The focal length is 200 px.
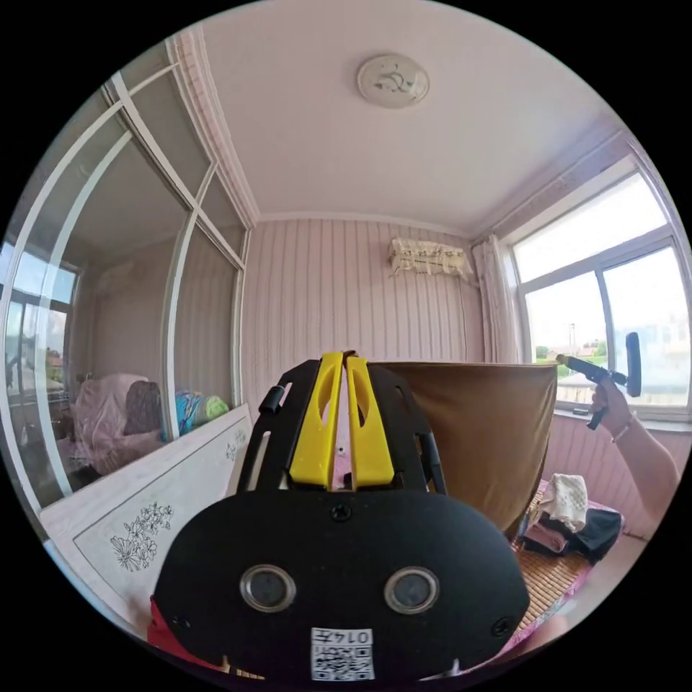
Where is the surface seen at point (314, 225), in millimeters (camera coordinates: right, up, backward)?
(-336, 1297, -1798)

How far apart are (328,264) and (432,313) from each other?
3.759 feet

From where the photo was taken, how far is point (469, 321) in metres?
2.019

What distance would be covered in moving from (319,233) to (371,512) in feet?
7.110

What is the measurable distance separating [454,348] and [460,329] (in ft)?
0.744

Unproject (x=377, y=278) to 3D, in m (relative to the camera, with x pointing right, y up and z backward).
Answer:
(0.285, 0.728, -1.877)

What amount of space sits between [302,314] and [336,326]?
331 mm

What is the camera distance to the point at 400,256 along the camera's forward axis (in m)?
1.793

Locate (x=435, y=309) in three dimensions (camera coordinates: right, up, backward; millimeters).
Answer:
(898, 456, -1956)

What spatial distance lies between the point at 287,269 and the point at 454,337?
5.981 ft

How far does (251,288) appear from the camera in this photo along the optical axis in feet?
5.575

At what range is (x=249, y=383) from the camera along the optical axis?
5.536ft

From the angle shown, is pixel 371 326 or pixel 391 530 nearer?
pixel 391 530

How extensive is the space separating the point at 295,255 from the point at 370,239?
30.44 inches

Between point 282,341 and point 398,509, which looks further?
point 282,341

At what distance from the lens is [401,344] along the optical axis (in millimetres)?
1896

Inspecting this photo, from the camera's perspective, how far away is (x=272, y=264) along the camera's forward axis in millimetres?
1732

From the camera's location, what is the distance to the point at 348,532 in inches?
1.63

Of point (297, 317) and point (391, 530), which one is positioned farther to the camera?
point (297, 317)

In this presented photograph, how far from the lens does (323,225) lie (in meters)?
1.811

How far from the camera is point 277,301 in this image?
68.48 inches
